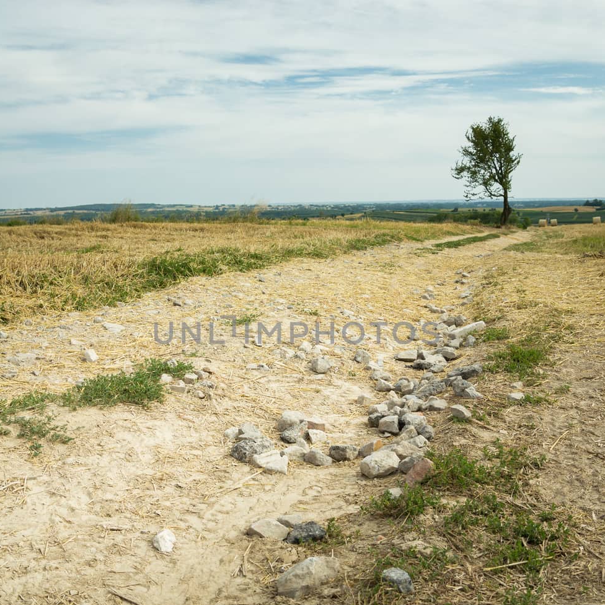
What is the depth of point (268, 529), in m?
3.006
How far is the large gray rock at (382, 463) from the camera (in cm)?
353.5
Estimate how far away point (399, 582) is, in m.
2.330
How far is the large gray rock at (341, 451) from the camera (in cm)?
391.6
